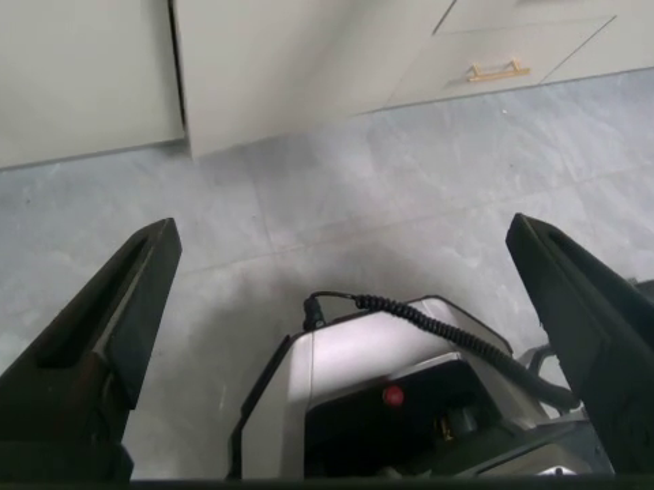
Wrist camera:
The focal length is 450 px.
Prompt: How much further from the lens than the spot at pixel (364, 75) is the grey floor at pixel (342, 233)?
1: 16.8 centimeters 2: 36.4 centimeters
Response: 1: 16.8 centimeters

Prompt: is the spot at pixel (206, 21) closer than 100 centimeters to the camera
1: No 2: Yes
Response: 2: Yes

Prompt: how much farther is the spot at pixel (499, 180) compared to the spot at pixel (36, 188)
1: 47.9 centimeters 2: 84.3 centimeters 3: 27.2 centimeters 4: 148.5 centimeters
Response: 3: 27.2 centimeters

